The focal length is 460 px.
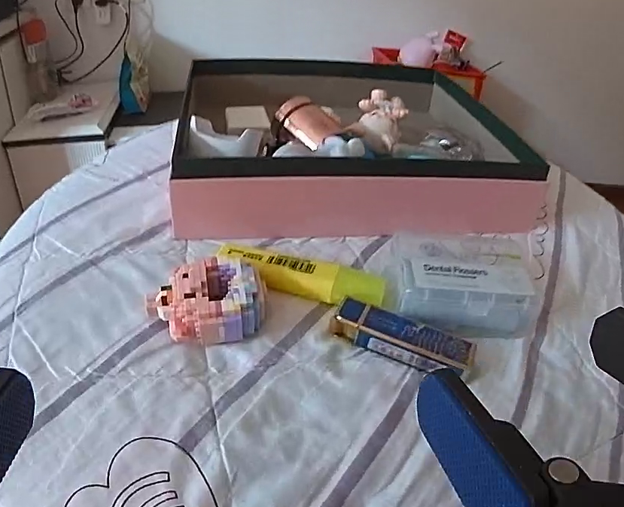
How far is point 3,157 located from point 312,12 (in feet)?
3.368

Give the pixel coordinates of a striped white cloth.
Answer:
(308, 496)

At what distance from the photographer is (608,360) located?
4.41 inches

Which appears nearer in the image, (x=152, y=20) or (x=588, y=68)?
(x=152, y=20)

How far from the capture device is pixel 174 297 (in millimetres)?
235

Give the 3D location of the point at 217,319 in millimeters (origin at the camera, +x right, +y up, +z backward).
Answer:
(-46, -33, -226)

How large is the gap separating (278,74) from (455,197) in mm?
255

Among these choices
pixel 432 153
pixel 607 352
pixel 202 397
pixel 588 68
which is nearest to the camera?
pixel 607 352

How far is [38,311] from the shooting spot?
229 mm

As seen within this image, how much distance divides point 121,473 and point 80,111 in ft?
3.895

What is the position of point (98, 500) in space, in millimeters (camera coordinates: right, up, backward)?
(-82, -103, -156)

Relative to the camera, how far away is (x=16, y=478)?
15.3 cm

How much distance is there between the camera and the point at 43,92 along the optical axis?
117.7cm

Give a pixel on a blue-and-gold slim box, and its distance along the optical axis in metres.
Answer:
[406,341], 0.235 metres

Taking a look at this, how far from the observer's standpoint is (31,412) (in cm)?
9.3

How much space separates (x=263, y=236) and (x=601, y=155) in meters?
2.194

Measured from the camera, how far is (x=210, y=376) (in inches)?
8.52

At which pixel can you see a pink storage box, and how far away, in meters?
(353, 202), 0.309 meters

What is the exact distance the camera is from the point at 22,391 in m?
0.090

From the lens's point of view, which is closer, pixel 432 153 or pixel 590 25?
pixel 432 153

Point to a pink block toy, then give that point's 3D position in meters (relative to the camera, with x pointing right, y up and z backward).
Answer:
(206,303), at (-0.053, -0.026, -0.229)

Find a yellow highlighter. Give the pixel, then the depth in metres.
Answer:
(300, 271), 0.267 metres

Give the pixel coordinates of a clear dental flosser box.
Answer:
(466,292)
